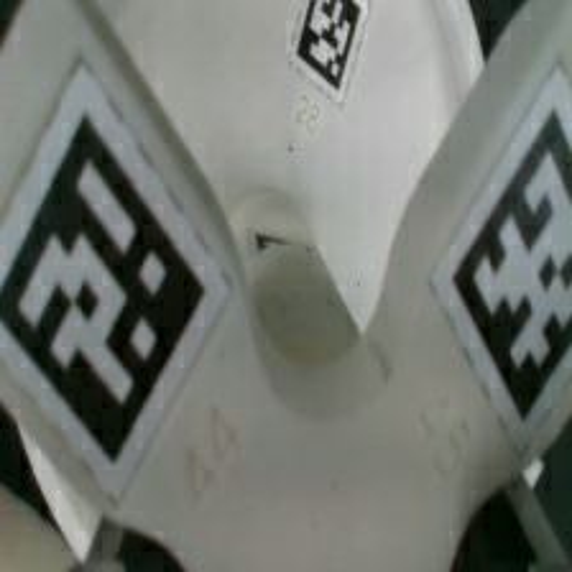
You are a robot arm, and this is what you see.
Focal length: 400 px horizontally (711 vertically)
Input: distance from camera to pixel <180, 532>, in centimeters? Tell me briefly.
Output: The distance from the camera to pixel <180, 532> is 6.4 centimeters.
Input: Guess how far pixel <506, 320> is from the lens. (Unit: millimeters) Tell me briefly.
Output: Pixel <506, 320> has a depth from the camera of 64 millimeters.
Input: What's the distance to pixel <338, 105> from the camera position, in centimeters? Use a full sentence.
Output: In this image, the depth of pixel <338, 105> is roughly 17.2 centimeters.
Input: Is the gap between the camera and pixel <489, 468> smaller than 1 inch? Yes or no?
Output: No
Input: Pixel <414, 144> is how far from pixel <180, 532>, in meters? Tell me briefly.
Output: The Euclidean distance from pixel <180, 532> to pixel <414, 144> measures 0.147 meters.
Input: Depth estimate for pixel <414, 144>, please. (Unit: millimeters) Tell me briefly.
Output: The depth of pixel <414, 144> is 178 millimeters.
